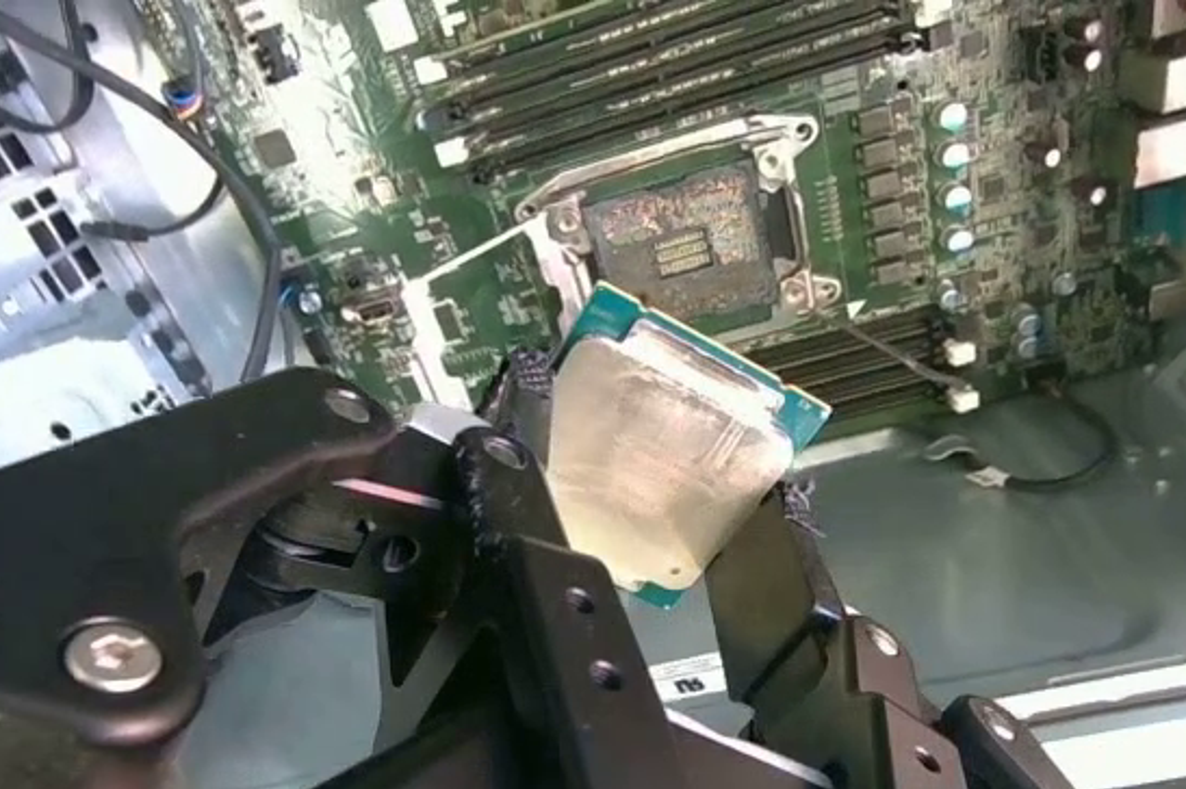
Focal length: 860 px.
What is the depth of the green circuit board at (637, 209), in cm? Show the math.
Physical size ≈ 29.3 cm
Edge pixels: (274, 209), (1135, 209)
Size in pixels = 1135 - 274 = 861 px
Depth = focal length · physical size / size in pixels = 860 · 29.3 / 861 = 29.3 cm
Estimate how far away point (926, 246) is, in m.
0.30
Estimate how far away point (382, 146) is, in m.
0.28
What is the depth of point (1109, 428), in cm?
30.0
